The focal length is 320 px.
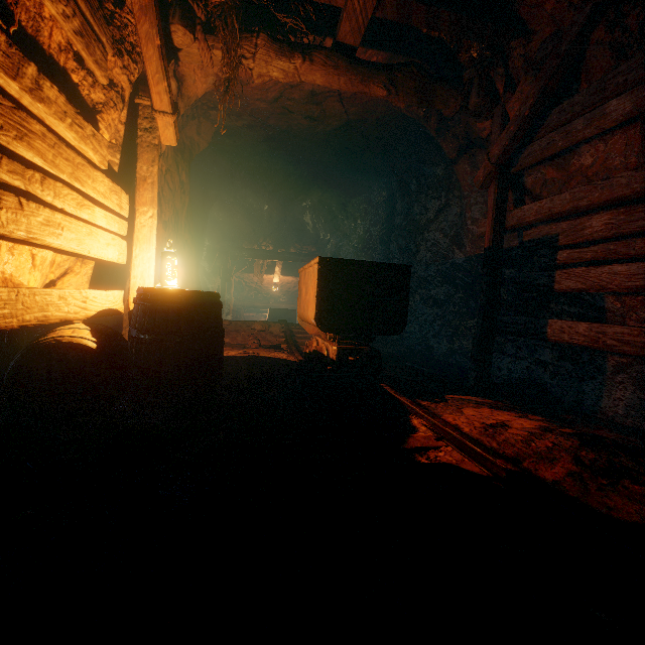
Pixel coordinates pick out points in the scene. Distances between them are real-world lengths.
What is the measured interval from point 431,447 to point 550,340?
2149 mm

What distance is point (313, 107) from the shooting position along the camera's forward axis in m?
5.77

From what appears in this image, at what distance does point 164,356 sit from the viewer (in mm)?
2311

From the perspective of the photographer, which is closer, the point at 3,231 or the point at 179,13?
the point at 3,231

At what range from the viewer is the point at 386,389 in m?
3.48

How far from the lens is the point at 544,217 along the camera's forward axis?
359 centimetres

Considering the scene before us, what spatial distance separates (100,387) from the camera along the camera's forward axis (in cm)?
226

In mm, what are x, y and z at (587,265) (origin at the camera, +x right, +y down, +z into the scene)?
(2990, -643, 3645)

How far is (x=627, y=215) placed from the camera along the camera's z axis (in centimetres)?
279

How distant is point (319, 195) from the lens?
33.5 ft

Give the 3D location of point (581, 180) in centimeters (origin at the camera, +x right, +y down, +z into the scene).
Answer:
(288, -158, 359)

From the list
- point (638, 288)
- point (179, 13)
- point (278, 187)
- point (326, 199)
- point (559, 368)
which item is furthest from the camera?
point (326, 199)

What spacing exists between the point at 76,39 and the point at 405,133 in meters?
5.70

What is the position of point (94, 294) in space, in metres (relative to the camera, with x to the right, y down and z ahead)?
(-1.95, -0.24, 2.76)

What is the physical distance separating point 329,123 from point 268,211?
5.02 meters

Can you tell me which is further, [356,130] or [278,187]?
[278,187]

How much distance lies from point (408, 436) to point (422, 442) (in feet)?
0.40

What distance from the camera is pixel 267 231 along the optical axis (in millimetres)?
12234

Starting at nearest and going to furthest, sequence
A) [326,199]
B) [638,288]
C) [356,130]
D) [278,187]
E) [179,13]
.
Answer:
[638,288]
[179,13]
[356,130]
[278,187]
[326,199]

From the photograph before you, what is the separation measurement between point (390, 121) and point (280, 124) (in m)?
2.21

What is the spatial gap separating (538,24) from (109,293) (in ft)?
17.3

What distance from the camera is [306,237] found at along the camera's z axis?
41.5 feet

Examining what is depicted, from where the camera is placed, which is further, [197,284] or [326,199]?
[326,199]
